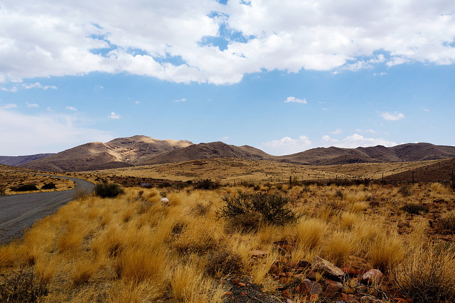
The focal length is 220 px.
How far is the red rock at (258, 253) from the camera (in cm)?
476.6
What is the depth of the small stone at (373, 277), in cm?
367.2
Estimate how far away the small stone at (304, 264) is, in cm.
421.1
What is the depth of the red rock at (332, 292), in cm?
331.1
